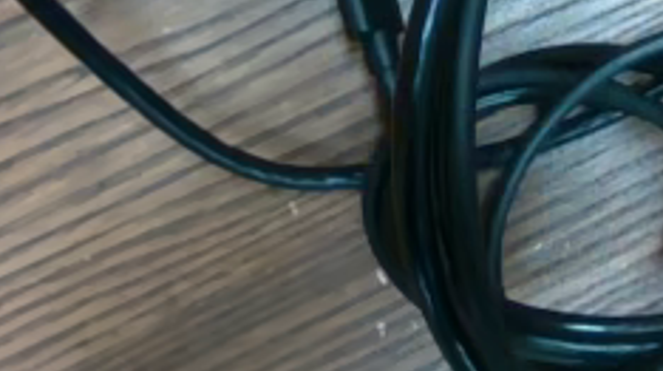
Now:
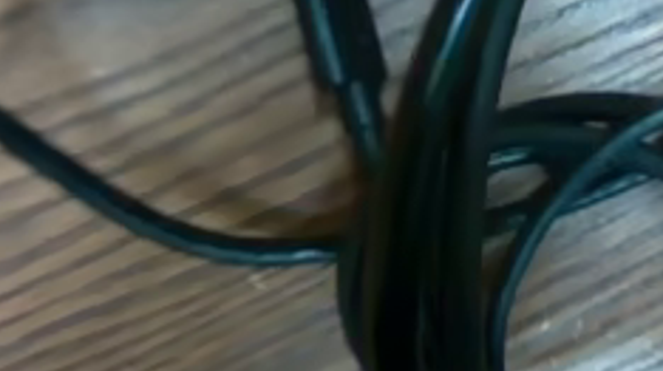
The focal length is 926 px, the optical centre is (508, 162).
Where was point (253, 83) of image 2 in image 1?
[292, 39]
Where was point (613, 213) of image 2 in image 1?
[594, 150]
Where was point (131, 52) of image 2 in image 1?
[192, 13]
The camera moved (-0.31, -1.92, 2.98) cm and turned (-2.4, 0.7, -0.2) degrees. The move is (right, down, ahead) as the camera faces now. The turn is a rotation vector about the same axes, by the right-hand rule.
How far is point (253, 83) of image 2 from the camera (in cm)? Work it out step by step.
In image 1: (292, 39)
Lens distortion: small
With the camera's turn undone = (292, 39) rotated by (2.4, -0.7, 0.2) degrees = (279, -2)
Parallax in y = -2 - 83 = -85 px
Pixels from centre = -2 - 162 = -164 px
Depth = (focal length × move down - pixels from centre × move ahead) / parallax = (926 × (-1.92) - (-164) × 2.98) / (-85) = (-1777.92 - (-488.72)) / (-85) = -1289.2 / (-85) = 15.2 cm
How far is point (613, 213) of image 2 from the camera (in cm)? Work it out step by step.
In image 1: (594, 150)
Lens distortion: small
With the camera's turn undone = (594, 150) rotated by (2.4, -0.7, 0.2) degrees = (583, 111)
Parallax in y = 111 - 213 = -102 px
Pixels from centre = 111 - 162 = -51 px
Depth = (focal length × move down - pixels from centre × move ahead) / parallax = (926 × (-1.92) - (-51) × 2.98) / (-102) = (-1777.92 - (-151.98)) / (-102) = -1625.94 / (-102) = 15.9 cm
